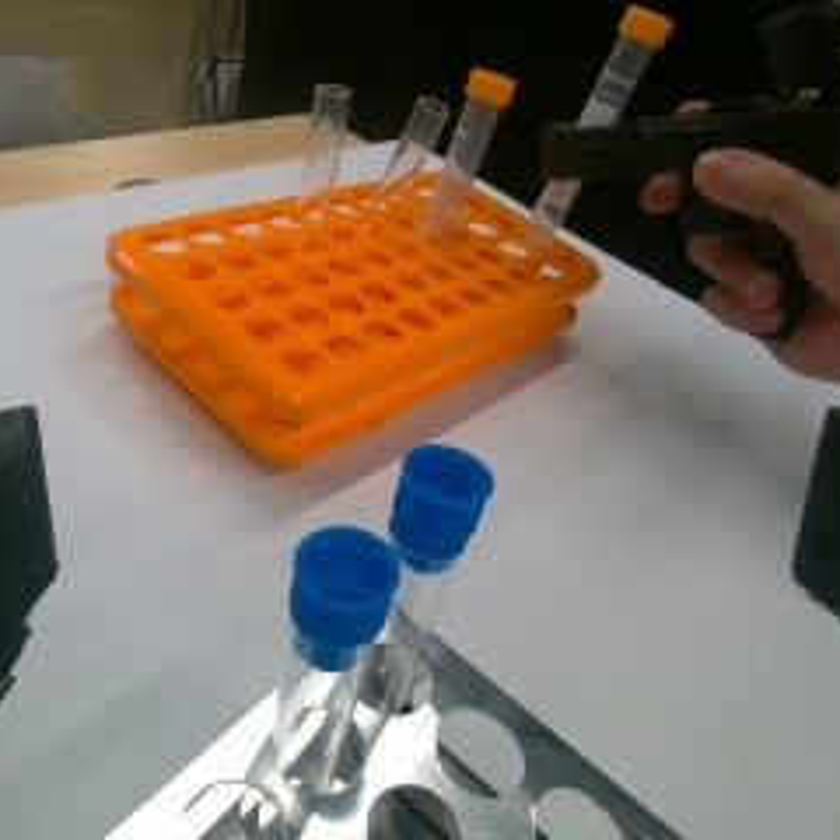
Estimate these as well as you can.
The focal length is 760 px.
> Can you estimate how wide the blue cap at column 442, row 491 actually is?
I'd estimate 1.5 centimeters.
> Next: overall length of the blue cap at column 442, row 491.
Looks like 2.2 centimeters.
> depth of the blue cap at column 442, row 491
Close to 13.4 centimeters.
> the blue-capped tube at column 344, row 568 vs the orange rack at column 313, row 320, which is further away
The orange rack is the more distant one.
